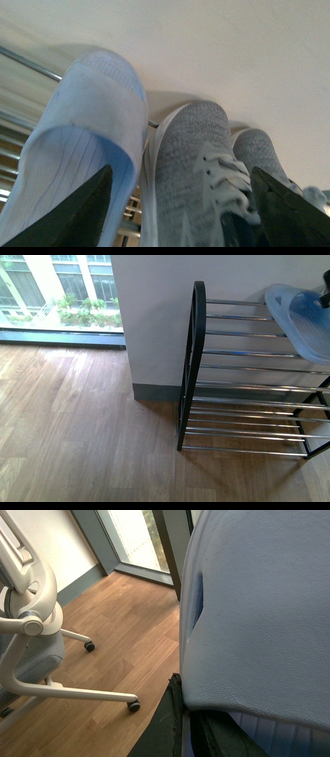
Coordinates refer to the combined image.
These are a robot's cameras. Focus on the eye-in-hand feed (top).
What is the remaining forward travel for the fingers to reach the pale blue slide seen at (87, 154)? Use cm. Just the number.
4.5
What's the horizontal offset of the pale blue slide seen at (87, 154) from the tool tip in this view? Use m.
left 0.066
